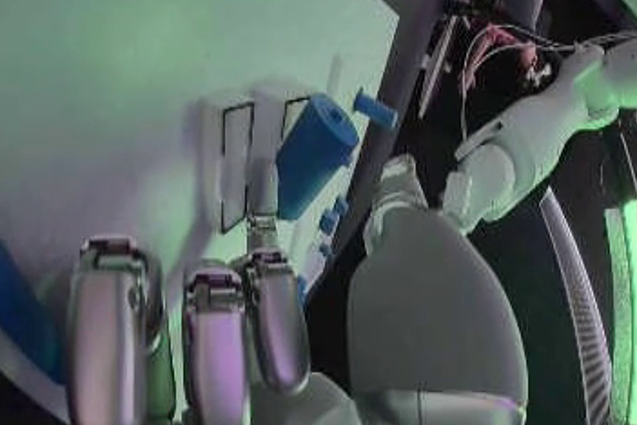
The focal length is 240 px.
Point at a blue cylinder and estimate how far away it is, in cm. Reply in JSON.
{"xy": [313, 157], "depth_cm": 12.3}
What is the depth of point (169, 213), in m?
0.101
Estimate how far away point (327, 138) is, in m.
0.115
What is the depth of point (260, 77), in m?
0.112
